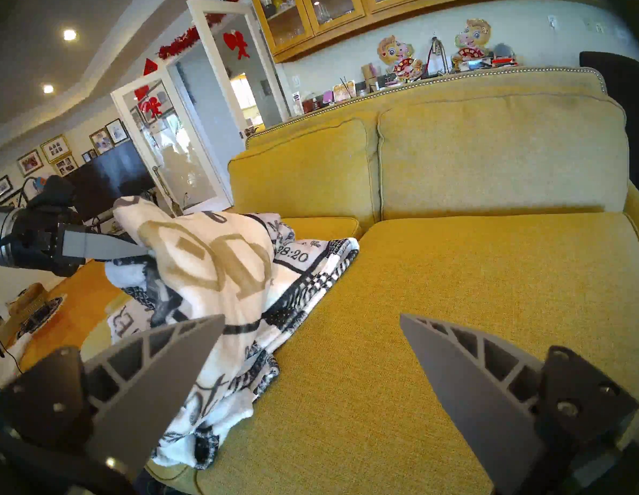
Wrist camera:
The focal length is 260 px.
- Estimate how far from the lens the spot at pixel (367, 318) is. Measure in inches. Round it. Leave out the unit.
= 15
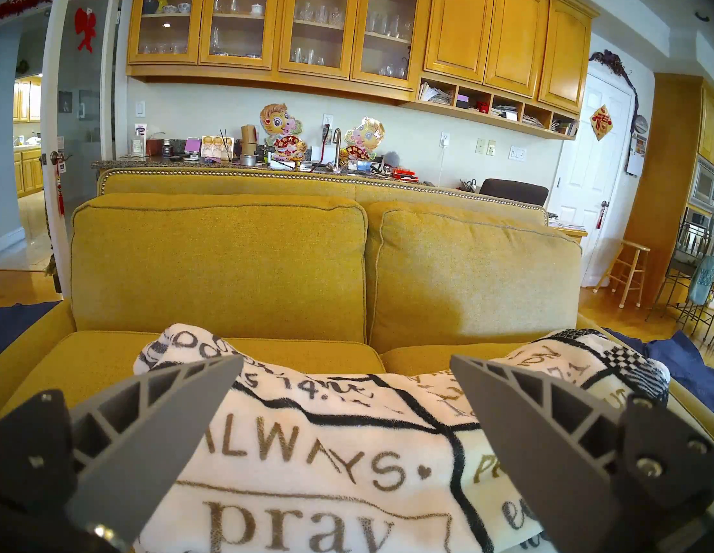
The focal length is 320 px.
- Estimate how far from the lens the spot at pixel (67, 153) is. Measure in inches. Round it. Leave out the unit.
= 56
